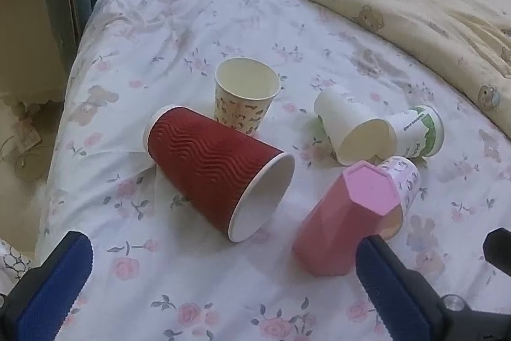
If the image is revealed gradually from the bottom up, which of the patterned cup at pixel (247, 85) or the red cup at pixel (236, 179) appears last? The patterned cup.
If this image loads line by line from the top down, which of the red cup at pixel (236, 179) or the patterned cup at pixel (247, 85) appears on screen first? The patterned cup.
